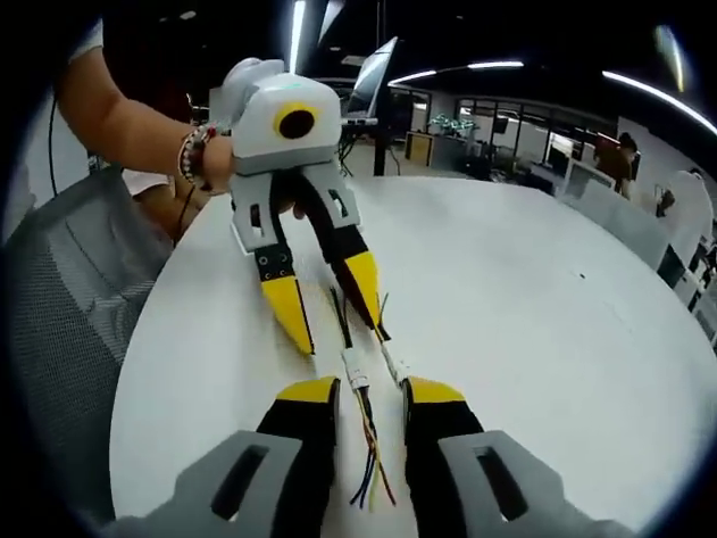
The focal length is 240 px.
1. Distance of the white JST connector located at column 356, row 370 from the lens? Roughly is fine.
Somewhere near 6 inches.
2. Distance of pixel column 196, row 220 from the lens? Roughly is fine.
Somewhere near 15 inches.
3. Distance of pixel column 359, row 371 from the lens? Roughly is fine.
Somewhere near 6 inches.
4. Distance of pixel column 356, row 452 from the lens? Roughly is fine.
Somewhere near 4 inches.
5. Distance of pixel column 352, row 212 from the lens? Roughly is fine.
Somewhere near 7 inches.
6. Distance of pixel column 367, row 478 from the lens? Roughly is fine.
Somewhere near 4 inches.
